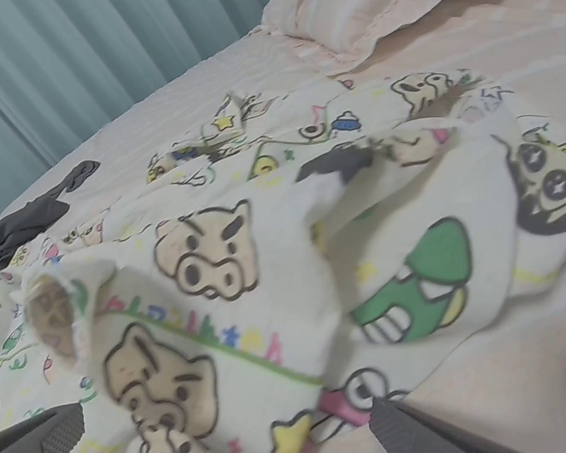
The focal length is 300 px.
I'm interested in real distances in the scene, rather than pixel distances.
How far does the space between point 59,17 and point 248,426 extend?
1718mm

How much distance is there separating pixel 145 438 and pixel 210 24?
60.14 inches

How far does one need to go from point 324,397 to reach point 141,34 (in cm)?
157.4

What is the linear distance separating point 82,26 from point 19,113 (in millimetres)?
608

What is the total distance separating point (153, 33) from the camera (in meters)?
1.191

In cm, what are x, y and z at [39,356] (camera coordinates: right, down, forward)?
(-18.6, 10.0, 17.5)

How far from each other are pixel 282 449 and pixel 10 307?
1.159 ft

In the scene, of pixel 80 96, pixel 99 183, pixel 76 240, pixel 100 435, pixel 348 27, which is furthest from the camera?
pixel 80 96

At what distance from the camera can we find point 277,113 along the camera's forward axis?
26.1 cm

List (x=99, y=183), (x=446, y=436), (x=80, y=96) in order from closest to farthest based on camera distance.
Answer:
(x=446, y=436)
(x=99, y=183)
(x=80, y=96)

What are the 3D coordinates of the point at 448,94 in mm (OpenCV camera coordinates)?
(112, -88, 191)

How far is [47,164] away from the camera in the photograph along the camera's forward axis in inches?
56.47

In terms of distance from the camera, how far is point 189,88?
68.2cm

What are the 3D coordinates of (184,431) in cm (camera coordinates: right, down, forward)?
(-3.5, 7.9, 9.8)

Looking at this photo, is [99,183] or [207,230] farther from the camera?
[99,183]

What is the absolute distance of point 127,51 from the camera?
1208mm

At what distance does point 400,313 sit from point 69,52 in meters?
1.705

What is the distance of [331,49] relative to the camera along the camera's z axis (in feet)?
1.228

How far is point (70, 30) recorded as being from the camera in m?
1.075

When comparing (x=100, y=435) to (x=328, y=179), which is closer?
(x=328, y=179)

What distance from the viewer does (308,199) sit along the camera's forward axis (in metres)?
0.094

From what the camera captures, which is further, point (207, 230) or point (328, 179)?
point (207, 230)

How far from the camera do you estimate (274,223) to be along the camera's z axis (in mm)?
101
